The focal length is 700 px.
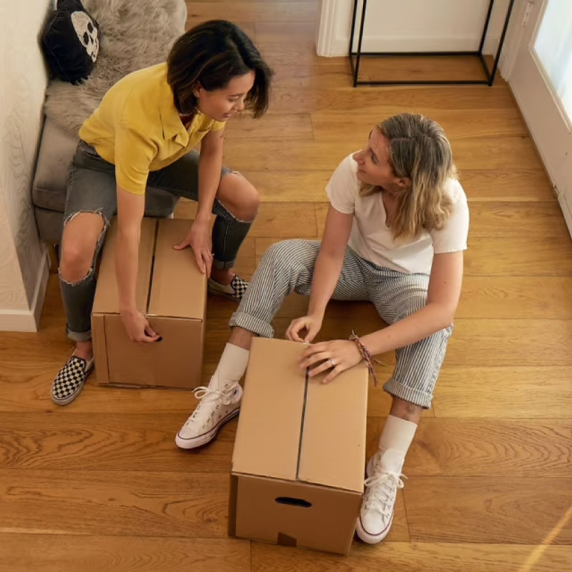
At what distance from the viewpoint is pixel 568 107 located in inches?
91.0

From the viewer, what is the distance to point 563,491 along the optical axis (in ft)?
5.35

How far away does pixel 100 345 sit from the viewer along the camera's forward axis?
1626mm

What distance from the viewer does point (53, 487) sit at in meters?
1.55

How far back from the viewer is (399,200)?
1.48 m

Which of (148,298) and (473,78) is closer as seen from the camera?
(148,298)

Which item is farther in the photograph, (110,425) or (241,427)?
(110,425)

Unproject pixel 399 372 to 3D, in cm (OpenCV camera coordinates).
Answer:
(25, 19, 156)

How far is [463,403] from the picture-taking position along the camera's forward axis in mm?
1782

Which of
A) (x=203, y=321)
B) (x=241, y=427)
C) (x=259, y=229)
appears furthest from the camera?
(x=259, y=229)

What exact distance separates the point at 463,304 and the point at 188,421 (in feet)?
2.85

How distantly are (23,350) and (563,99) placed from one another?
1874 millimetres

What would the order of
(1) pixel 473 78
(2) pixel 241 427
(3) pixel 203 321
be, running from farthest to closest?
(1) pixel 473 78, (3) pixel 203 321, (2) pixel 241 427

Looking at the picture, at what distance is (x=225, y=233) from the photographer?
5.99 ft

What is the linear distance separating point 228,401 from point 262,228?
0.69 metres

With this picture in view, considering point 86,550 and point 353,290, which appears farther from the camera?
point 353,290

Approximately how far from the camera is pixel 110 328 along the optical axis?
1.58 metres

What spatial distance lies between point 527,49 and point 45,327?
1.99 metres

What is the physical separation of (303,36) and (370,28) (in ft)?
1.01

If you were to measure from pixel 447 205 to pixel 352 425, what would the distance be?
0.50m

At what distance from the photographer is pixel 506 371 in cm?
186

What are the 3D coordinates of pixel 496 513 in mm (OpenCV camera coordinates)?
(475, 516, 1584)

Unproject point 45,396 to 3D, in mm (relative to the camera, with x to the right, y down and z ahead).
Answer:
(-587, 269, 1709)
